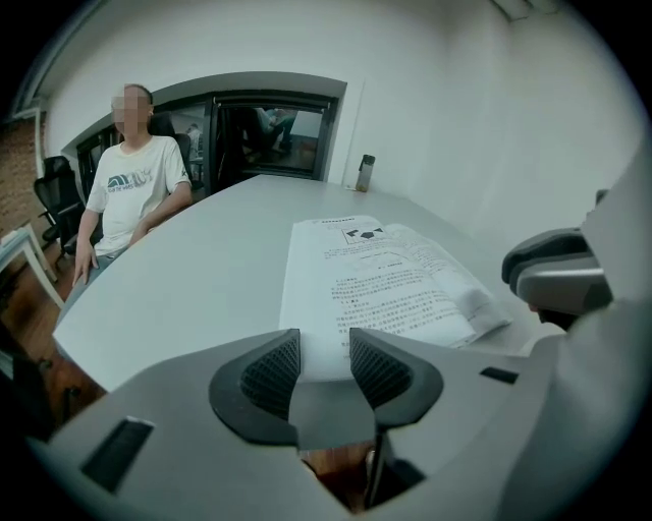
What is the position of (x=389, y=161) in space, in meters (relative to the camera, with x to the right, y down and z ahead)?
(0.396, -0.610, 0.854)

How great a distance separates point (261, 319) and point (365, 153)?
1.024 meters

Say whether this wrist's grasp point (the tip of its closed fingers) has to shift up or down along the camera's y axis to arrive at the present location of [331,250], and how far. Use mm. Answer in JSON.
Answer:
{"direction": "up", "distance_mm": 61}

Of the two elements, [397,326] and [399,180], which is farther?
[399,180]

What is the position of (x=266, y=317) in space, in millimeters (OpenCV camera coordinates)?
(-52, 52, 121)

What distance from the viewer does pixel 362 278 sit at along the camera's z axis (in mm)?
160

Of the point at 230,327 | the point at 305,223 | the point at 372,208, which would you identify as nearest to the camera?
the point at 230,327

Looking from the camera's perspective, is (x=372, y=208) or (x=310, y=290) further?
(x=372, y=208)

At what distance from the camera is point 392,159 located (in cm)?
84.5

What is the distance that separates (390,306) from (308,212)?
0.289 m

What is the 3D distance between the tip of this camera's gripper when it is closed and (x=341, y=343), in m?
0.023

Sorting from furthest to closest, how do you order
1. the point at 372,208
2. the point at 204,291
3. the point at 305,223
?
the point at 372,208
the point at 305,223
the point at 204,291

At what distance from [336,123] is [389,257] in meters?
0.996

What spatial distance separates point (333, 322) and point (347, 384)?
56mm

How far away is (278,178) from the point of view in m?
0.746

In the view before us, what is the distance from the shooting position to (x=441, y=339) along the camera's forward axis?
11.5cm

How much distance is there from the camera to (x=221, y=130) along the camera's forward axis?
885 millimetres

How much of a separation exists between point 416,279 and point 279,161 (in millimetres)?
1406

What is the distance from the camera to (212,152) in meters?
0.903

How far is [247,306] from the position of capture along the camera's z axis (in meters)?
0.126

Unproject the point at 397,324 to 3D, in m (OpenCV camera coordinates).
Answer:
(0.061, 0.059, 0.122)

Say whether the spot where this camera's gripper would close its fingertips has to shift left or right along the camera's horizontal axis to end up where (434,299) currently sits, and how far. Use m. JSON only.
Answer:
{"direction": "right", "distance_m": 0.092}

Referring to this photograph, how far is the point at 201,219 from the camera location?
0.246 m

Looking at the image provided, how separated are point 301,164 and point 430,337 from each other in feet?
4.529

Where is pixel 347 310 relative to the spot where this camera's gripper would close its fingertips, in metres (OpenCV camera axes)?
(0.010, -0.006, 0.021)

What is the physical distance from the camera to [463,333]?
0.383 ft

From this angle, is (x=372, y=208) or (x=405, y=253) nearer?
(x=405, y=253)
